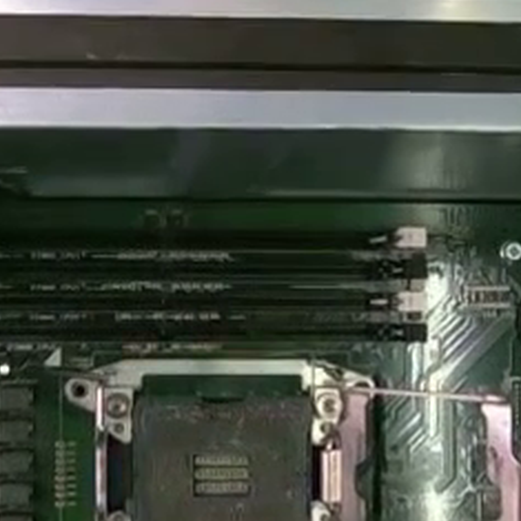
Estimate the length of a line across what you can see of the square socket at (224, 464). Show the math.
Actual span ≈ 5.9 cm
Opposite edges: (134, 464), (311, 464)
Apparent span = 311 − 134 = 177 px
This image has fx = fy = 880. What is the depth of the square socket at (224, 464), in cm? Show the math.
Depth = focal length × actual span ÷ apparent span = 880 × 5.9 ÷ 177 = 29.3 cm
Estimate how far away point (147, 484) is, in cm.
29.2
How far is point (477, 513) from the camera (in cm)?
29.7
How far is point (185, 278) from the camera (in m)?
0.293
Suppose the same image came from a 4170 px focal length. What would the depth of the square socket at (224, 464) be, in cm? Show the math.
Depth = focal length × actual span ÷ apparent span = 4170 × 5.9 ÷ 177 = 139.0 cm
